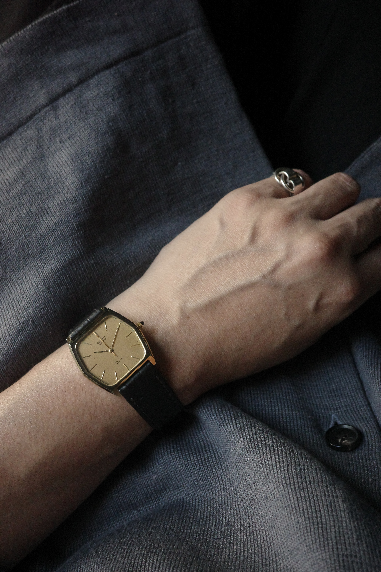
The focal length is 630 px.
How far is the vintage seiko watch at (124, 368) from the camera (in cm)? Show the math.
Edge pixels: (88, 314), (172, 419)
Physical size: about 6.3 cm
Size in the image = sqrt((172 - 88)^2 + (419 - 314)^2) = 134 px
Distance from the camera = focal length * physical size / size in the image = 630 * 6.3 / 134 = 29.6 cm
